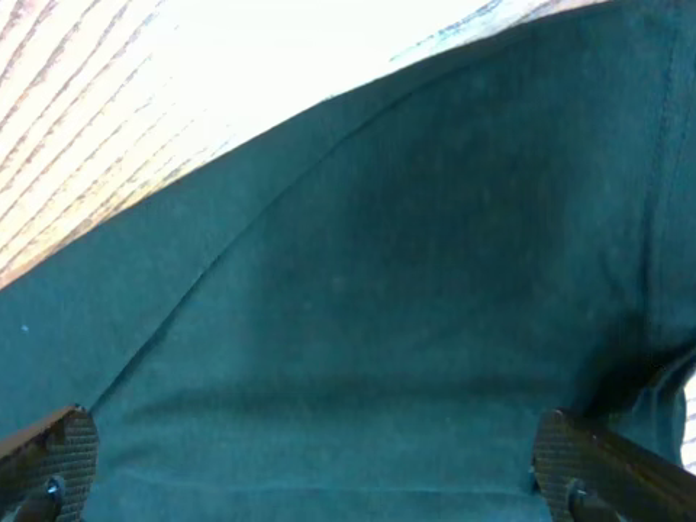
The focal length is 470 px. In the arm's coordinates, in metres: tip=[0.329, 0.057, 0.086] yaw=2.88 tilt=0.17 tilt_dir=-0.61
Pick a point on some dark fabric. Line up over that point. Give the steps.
Dark fabric: at (427, 273)
Where the gripper would land: (356, 262)
Gap right in the picture ~ 0.027 m
Gap up in the picture ~ -0.003 m
Picture right, in the arm's axes = (cos(yaw), sin(yaw)) = (cos(2.88), sin(2.88)) = (-0.966, 0.259)
Picture up, in the arm's axes = (-sin(yaw), cos(yaw)) = (-0.259, -0.966)
Move = gap right * picture right + gap up * picture up = 0.027 * (-0.966, 0.259) + (-0.003) * (-0.259, -0.966) = (-0.025, 0.010) m
Goal = tip + move = (0.329, 0.057) + (-0.025, 0.010) = (0.304, 0.067) m
Distance to move = sqrt((-0.025)**2 + 0.010**2) = 0.027 m
Lined up to begin with (within 0.02 m)? 0.027 >= 0.02, so no
